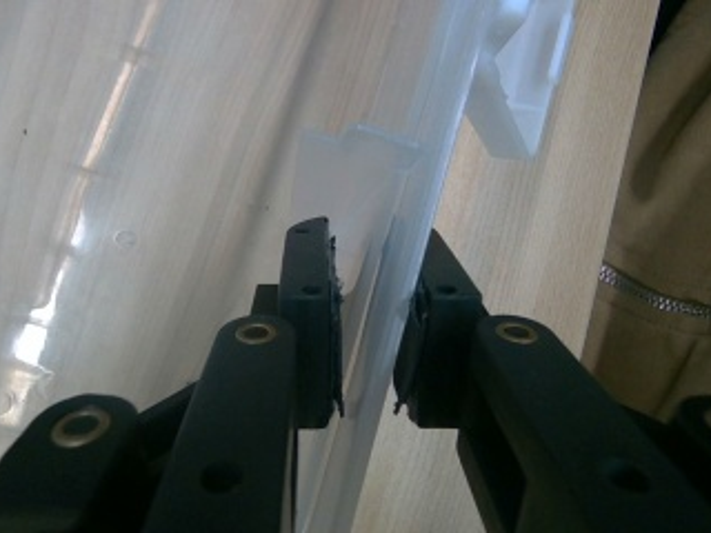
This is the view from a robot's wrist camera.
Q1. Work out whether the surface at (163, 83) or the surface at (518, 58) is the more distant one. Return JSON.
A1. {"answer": "surface at (163, 83)"}

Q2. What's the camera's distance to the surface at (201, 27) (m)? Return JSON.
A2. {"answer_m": 0.173}

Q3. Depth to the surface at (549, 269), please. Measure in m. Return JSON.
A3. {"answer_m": 0.186}

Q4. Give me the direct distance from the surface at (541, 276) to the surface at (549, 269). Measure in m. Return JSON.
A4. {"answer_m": 0.004}

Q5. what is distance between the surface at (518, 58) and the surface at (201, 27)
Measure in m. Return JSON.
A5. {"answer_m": 0.113}

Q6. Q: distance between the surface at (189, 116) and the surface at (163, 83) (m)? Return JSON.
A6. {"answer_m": 0.016}

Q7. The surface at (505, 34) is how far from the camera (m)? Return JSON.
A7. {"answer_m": 0.083}

